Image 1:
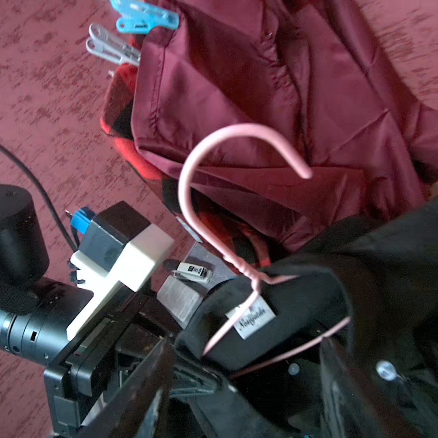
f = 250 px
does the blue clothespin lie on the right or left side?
left

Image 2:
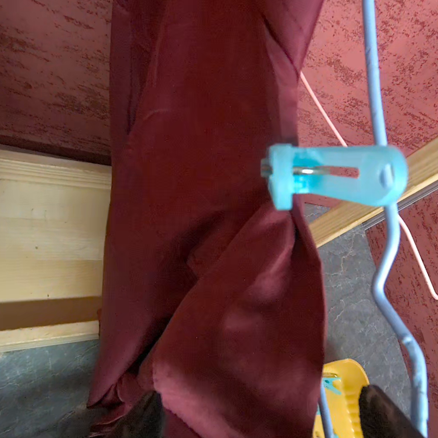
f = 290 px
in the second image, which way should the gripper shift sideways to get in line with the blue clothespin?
right

